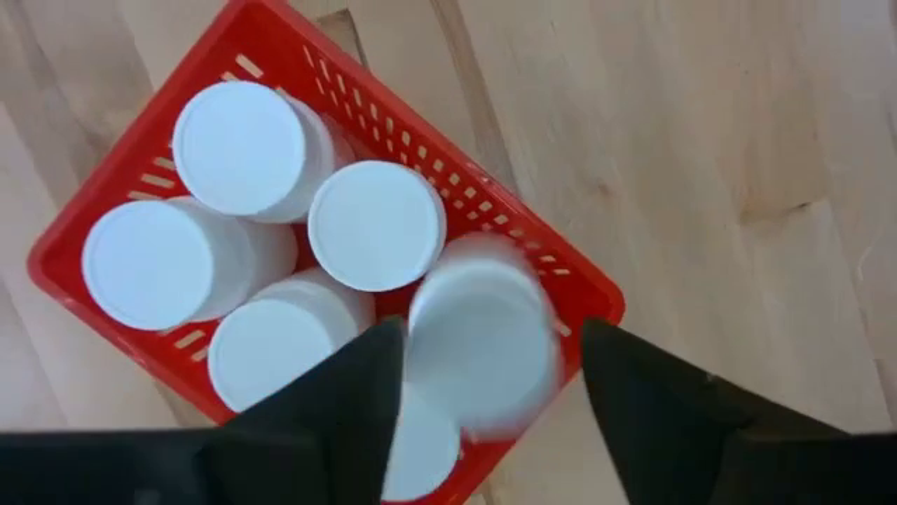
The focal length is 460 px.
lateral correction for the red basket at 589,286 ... Right by 3.4 cm
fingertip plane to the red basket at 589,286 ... 3.7 cm
